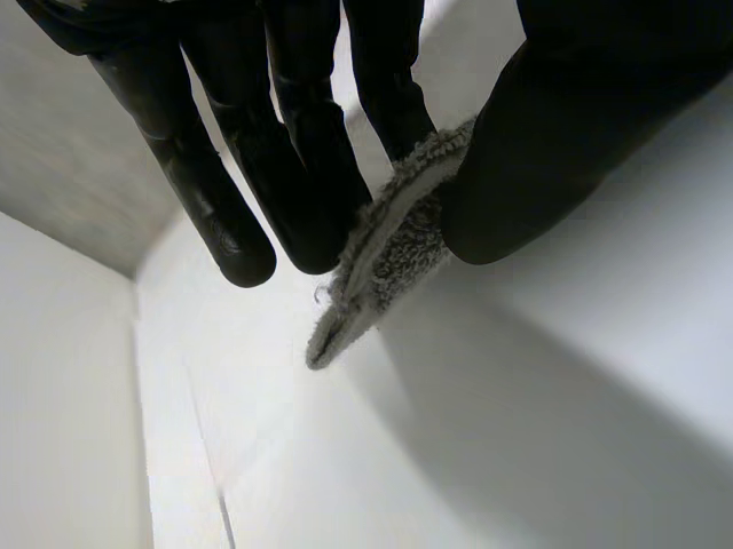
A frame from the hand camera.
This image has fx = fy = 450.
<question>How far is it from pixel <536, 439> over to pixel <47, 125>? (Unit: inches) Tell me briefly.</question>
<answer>Between pixel <536, 439> and pixel <47, 125>, the distance is 29 in.</answer>
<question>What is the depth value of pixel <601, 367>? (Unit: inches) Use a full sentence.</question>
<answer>From where the picture was taken, pixel <601, 367> is about 8 in away.</answer>
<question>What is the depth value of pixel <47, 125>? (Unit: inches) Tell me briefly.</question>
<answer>Judging by eye, pixel <47, 125> is 25 in from the camera.</answer>
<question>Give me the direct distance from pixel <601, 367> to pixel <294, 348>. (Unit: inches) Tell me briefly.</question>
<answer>The estimated distance from pixel <294, 348> to pixel <601, 367> is 8 in.</answer>
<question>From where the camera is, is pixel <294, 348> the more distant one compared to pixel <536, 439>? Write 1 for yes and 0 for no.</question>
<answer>1</answer>
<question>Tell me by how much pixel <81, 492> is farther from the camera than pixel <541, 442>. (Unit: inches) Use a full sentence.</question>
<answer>The difference in camera distance, pixel <81, 492> minus pixel <541, 442>, is 6 in.</answer>
